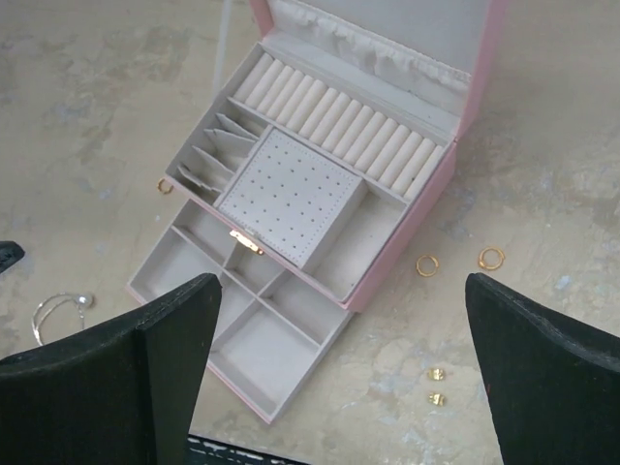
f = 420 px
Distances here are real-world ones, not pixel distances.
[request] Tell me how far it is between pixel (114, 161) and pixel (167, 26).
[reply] 19.6 cm
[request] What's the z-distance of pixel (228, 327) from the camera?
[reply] 43.8 cm
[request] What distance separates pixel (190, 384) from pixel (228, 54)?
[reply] 50.0 cm
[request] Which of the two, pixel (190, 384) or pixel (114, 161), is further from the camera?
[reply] Pixel (114, 161)
